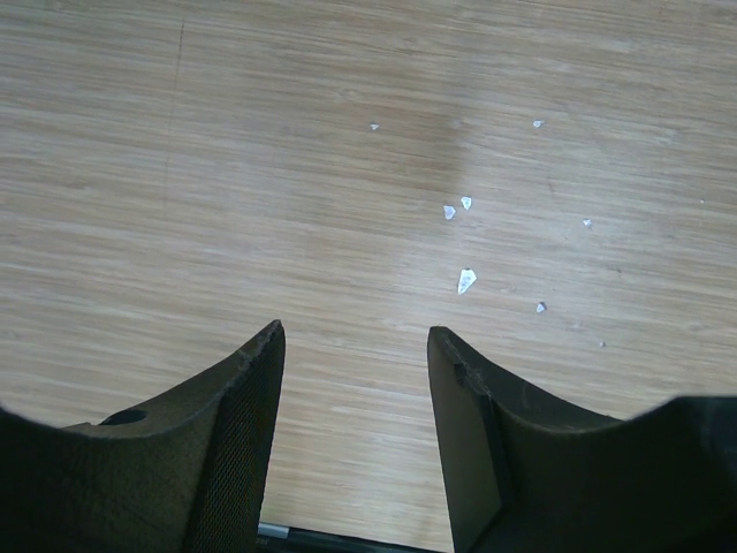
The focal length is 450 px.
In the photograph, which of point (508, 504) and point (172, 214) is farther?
point (172, 214)

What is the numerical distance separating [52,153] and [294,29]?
0.153 metres

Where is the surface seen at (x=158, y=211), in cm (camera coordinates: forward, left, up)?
(25.8, 12.1, 3.9)

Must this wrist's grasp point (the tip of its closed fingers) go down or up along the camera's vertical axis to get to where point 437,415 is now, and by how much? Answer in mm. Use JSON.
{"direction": "down", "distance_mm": 22}

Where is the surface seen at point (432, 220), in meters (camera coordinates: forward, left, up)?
(0.248, -0.034, 0.032)

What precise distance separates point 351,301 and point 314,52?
0.134 metres

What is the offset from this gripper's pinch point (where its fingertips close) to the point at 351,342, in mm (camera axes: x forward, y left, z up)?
(131, 8, -21)

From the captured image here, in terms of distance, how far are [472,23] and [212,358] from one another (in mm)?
242

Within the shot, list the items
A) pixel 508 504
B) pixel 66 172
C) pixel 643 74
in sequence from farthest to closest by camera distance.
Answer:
pixel 66 172, pixel 643 74, pixel 508 504

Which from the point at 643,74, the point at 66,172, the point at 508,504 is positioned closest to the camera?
the point at 508,504

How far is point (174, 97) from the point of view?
23.3 cm

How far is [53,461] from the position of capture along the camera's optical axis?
0.041 m

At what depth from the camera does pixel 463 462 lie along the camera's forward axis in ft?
0.334

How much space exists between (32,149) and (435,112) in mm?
223

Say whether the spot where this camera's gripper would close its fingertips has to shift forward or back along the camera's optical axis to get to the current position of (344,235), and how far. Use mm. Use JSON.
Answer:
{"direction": "forward", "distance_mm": 105}

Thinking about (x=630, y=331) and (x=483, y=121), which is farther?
(x=630, y=331)

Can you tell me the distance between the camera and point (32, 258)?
0.903 feet

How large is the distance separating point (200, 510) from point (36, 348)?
30.3 cm

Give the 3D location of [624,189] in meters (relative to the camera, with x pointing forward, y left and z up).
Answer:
(0.233, -0.133, 0.046)

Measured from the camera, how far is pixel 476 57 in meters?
0.216

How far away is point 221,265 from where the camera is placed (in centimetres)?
26.7

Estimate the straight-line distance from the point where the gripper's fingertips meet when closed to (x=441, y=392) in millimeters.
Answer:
35

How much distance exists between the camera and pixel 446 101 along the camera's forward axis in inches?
8.83

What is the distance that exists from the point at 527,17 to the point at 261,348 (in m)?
0.194

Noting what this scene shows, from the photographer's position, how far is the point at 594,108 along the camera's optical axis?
220mm

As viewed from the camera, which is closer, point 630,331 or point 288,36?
point 288,36

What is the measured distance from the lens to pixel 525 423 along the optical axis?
68 millimetres
